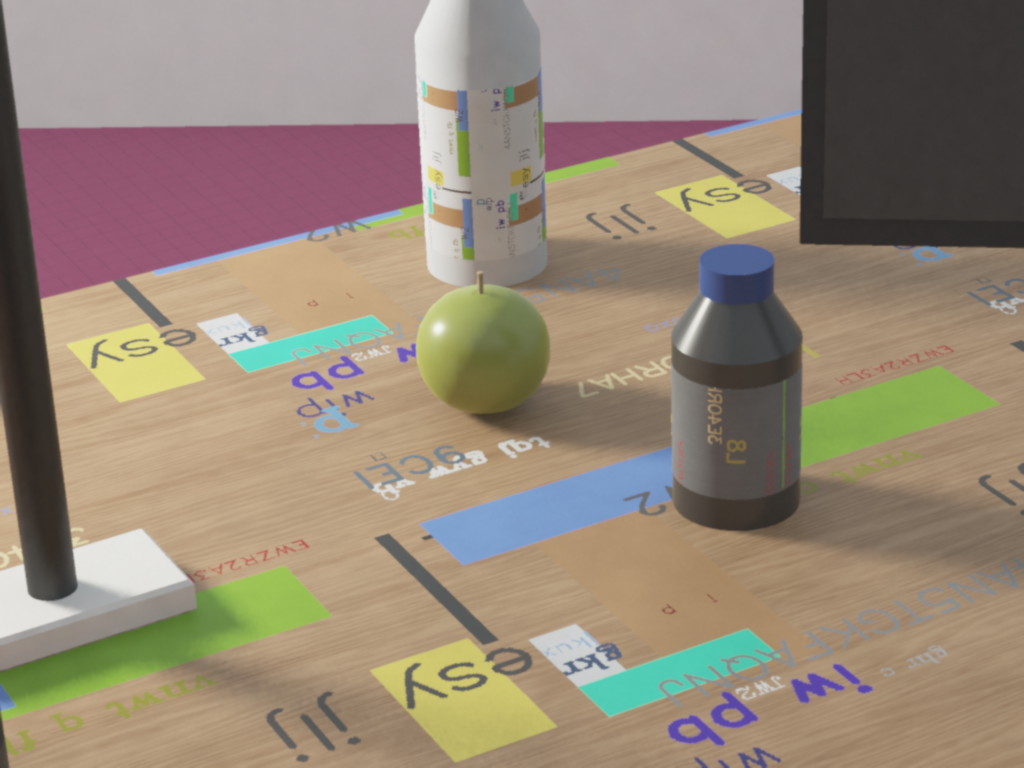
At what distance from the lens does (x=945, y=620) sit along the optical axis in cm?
103.3

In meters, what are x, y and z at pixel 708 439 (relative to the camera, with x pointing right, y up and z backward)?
(0.080, -0.023, -1.083)

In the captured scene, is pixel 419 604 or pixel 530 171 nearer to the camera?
pixel 419 604

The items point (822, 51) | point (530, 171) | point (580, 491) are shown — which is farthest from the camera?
point (530, 171)

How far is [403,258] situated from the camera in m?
1.349

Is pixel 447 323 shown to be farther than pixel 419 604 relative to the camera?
Yes

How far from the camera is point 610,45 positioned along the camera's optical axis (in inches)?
139.10

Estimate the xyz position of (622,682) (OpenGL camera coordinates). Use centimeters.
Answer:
(4.2, -11.2, -100.4)

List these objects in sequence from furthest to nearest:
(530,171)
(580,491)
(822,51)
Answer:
(530,171) > (580,491) > (822,51)

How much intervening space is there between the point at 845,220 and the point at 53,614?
0.341m

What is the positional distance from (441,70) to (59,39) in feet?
7.862

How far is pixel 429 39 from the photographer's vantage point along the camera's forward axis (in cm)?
126.9

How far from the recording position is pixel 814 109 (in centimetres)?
100.6

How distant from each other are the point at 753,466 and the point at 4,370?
0.995 ft

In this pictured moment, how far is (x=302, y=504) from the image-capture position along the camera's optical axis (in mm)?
1131

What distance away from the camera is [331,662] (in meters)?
1.023

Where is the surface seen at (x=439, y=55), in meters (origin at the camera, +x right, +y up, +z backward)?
(-0.034, 0.156, -1.265)

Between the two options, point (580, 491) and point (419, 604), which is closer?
point (419, 604)

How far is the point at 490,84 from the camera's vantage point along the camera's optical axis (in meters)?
1.266

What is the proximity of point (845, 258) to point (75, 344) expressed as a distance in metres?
0.381

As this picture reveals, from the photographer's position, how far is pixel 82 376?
4.085ft

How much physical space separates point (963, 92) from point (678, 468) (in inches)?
8.09

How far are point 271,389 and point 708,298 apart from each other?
0.815 ft
